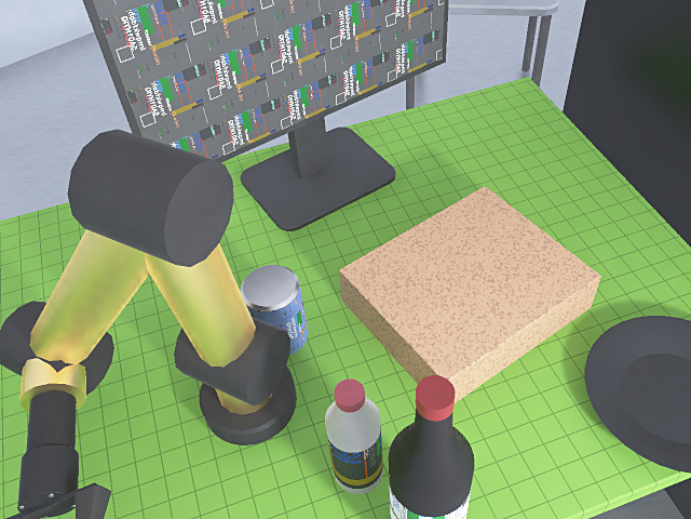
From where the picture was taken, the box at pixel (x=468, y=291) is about 878 millimetres away.
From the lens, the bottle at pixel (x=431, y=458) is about 565 millimetres away.
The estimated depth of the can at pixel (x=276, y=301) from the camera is 835 millimetres.
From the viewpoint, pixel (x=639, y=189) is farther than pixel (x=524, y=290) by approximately 362 millimetres.
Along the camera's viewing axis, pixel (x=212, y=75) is 901 millimetres out.
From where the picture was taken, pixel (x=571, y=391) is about 851 millimetres away.
